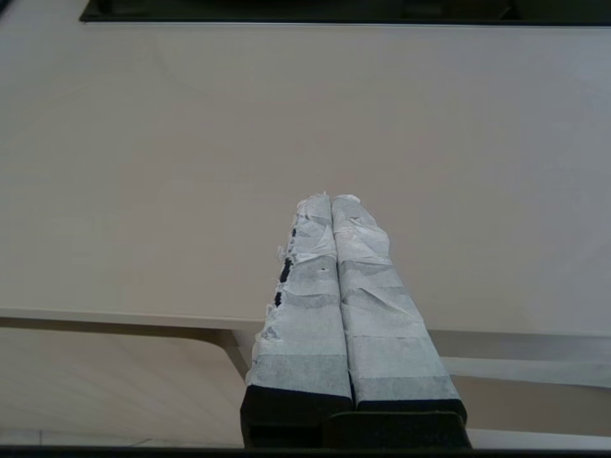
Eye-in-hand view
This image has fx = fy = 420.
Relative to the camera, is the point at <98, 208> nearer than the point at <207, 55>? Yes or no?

Yes.

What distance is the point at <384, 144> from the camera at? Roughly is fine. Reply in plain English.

Its depth is about 12 in.

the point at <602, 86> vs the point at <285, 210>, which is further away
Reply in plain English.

I'd go with the point at <602, 86>.

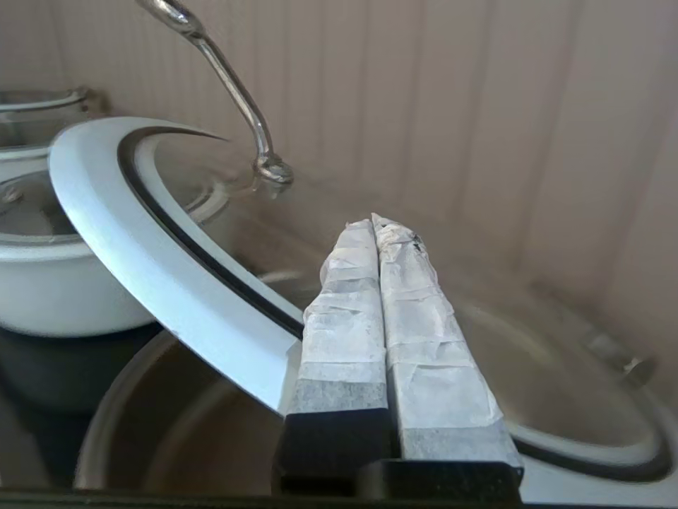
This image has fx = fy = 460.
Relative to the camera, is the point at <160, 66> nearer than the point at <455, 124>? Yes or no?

No.

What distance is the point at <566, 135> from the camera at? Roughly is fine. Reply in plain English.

Its depth is about 15 in.

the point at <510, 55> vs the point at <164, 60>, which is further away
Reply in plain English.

I'd go with the point at <164, 60>.

